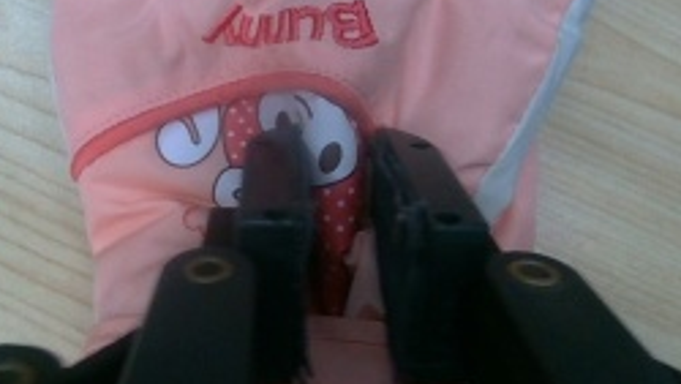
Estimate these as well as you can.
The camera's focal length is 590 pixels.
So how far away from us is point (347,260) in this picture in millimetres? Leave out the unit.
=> 97
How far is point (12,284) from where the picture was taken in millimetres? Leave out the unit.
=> 112
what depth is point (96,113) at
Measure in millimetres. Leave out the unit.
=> 90
